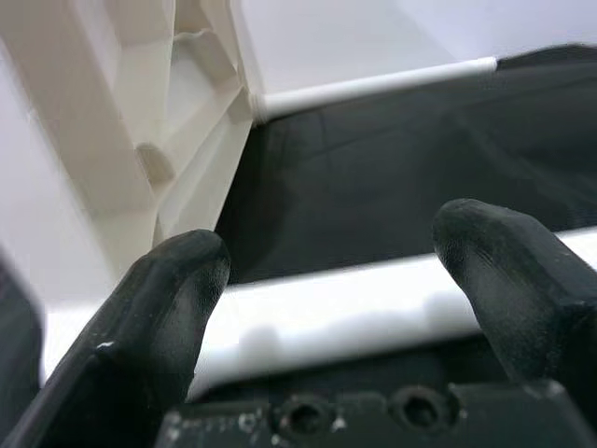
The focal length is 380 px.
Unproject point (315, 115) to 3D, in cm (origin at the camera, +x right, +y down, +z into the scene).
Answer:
(2.0, -16.0, 55.0)

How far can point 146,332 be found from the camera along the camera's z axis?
0.202ft

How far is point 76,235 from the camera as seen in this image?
12.1 cm

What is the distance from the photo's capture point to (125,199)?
134mm

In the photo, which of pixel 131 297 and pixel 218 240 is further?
pixel 218 240

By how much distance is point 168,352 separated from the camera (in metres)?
0.066

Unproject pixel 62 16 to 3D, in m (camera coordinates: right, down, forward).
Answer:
(-0.069, -0.060, 0.108)

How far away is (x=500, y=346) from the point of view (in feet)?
0.254

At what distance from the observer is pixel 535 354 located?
0.066 m

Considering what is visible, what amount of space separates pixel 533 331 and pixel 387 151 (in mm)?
350

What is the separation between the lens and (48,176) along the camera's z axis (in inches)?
4.43

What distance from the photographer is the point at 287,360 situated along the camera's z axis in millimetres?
145

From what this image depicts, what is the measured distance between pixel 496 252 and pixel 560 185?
28.5cm

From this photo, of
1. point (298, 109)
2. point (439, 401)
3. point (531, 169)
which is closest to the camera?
point (439, 401)

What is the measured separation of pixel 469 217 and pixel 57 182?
0.118 metres

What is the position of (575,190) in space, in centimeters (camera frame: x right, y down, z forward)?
(21.3, -2.7, 29.2)

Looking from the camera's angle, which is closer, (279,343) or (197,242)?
(197,242)

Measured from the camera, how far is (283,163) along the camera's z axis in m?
0.409

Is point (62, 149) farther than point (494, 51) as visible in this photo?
No

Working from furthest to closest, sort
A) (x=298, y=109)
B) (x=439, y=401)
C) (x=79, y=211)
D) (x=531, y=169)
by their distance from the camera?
(x=298, y=109), (x=531, y=169), (x=79, y=211), (x=439, y=401)

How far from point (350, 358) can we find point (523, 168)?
0.267 meters

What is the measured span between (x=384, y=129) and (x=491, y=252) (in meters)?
0.407

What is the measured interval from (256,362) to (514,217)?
0.339ft
